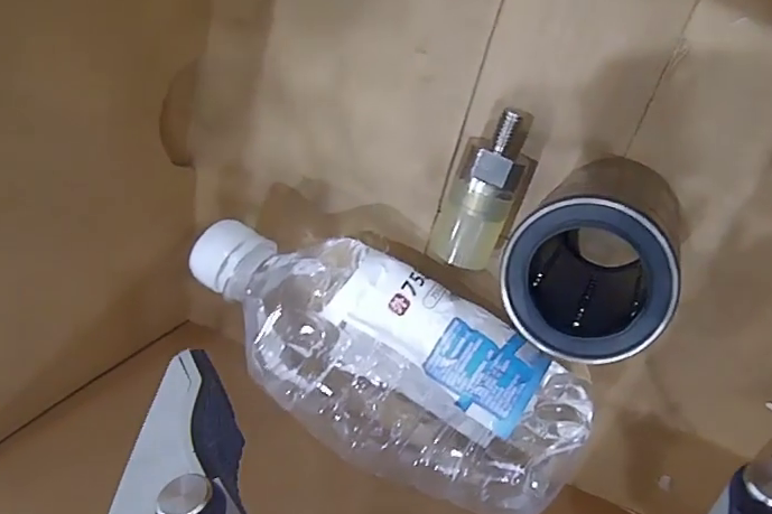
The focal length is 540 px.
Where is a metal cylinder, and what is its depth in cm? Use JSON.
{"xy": [575, 300], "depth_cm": 17.7}
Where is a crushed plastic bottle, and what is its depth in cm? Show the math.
Pixel: (416, 383)
Endpoints: (191, 252), (569, 476)
Span in pixels = sqrt((569 - 191)^2 + (476 - 252)^2) = 439 px
Actual span: about 18.5 cm
Depth = focal length * actual span / span in pixels = 540 * 18.5 / 439 = 22.8 cm
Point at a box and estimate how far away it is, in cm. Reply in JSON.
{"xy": [72, 17], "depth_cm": 16.1}
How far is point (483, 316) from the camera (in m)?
0.22
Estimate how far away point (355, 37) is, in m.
0.21
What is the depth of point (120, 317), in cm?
24.0
